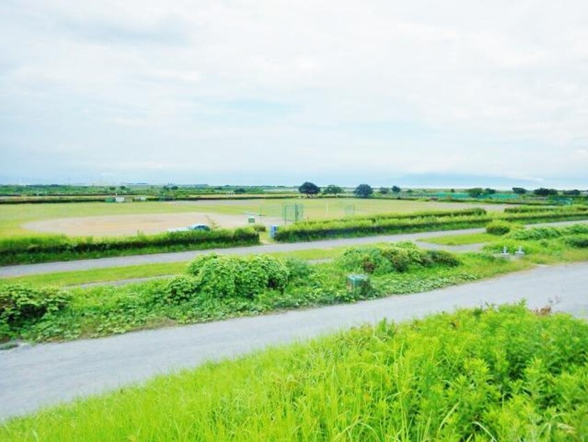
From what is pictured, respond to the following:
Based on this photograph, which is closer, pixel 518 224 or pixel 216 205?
pixel 518 224

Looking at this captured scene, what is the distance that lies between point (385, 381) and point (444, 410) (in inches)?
25.8

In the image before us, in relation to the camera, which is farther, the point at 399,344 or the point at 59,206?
the point at 59,206

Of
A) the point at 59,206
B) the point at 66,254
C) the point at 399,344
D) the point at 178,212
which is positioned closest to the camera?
the point at 399,344

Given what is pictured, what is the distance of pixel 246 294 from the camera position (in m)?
10.3

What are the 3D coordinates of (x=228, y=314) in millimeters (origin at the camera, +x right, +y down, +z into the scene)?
(-1572, 2251, 9251)

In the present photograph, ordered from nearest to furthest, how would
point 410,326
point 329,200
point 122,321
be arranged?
point 410,326 → point 122,321 → point 329,200

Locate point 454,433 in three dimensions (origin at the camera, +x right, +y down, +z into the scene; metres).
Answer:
(0.95, 1.26, 2.28)

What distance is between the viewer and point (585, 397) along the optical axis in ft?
7.94

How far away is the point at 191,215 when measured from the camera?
4310 cm

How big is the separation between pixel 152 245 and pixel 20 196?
61843 mm

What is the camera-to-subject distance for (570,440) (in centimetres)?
212

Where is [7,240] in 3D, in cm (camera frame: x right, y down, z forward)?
(-1282, 86, 1723)

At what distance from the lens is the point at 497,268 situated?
14055 mm

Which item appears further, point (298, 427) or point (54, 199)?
point (54, 199)

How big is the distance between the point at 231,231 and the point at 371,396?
19.0m

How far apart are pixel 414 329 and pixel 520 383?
1.75 meters

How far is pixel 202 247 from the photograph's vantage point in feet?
67.5

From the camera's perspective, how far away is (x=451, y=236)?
2449 cm

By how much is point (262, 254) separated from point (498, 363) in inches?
371

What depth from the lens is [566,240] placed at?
18909 mm

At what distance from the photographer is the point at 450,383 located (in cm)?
277

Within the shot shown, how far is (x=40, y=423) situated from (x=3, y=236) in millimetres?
18179
